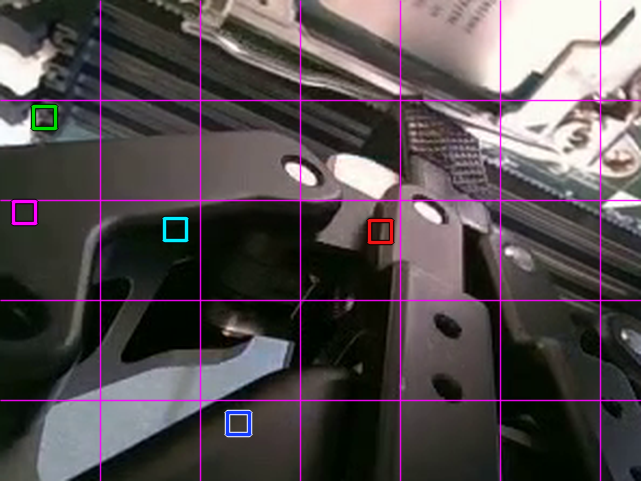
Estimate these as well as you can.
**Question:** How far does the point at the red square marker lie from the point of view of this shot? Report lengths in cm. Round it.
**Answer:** 11 cm

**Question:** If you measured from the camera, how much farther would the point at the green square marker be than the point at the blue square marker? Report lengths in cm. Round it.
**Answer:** 9 cm

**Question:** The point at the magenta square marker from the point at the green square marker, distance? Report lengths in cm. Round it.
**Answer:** 9 cm

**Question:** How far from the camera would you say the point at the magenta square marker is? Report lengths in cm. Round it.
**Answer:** 8 cm

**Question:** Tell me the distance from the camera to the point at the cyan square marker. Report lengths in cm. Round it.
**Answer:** 9 cm

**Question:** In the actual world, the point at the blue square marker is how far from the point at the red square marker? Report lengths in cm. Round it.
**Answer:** 4 cm

